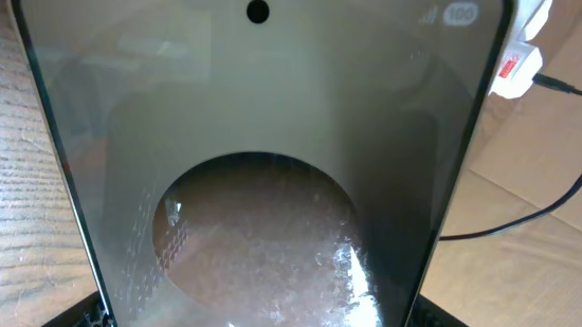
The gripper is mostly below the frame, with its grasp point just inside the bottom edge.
What is the remaining forward travel for the fingers to reach the phone? -> 0.5 centimeters
Are the gripper and the phone aligned to within 4 centimeters? (yes/no) -> no
